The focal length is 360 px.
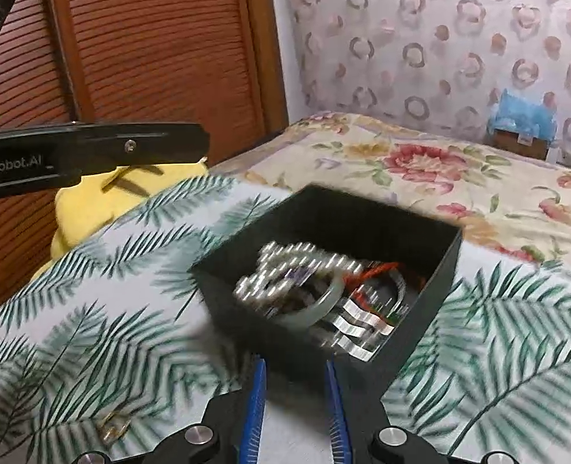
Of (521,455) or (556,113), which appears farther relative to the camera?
(556,113)

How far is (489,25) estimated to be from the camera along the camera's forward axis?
140.1 cm

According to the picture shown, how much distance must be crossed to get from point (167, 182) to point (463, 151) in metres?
0.97

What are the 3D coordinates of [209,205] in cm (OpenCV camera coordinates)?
(-8.7, -3.1, 40.2)

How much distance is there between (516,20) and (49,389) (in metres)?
2.13

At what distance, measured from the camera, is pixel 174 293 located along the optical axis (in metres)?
0.28

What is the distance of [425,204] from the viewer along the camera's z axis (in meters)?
0.86

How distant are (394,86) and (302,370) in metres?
2.05

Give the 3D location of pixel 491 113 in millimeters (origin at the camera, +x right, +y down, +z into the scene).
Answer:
(1117, -694, 1652)

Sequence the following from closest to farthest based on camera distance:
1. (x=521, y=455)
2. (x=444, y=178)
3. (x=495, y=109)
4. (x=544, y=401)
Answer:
(x=521, y=455) → (x=544, y=401) → (x=444, y=178) → (x=495, y=109)

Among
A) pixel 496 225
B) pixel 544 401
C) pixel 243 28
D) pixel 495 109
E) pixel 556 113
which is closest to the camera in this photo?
pixel 544 401

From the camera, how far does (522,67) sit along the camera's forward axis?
1417 millimetres

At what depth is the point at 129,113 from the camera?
2.947 feet

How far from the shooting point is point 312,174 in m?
1.05

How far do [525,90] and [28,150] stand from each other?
207.7 centimetres

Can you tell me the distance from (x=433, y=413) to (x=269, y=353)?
0.10 meters

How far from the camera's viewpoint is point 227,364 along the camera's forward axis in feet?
0.71

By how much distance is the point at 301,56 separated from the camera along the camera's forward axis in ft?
6.94

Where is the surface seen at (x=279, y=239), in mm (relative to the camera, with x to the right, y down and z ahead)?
(-5, 5, 271)

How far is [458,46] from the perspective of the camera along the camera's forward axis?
156.6cm

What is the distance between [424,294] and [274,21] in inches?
89.47

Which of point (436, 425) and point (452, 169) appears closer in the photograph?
point (436, 425)
